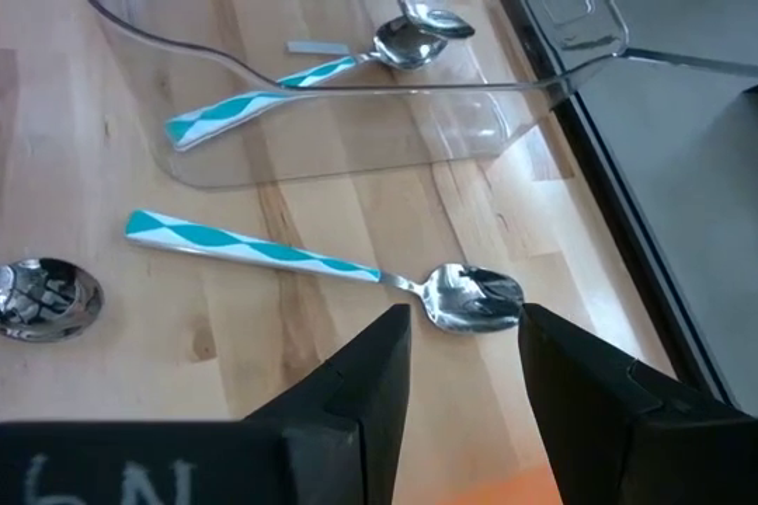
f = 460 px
**Question:** Of the two sideways gaps around the light blue handle seen at (156, 230), is the gap to the left border the larger one?
**Answer:** no

**Question:** Would the NumPy slice img[:, img.shape[1] // 2:] include the light blue handle seen at (156, 230)?
**Answer:** no

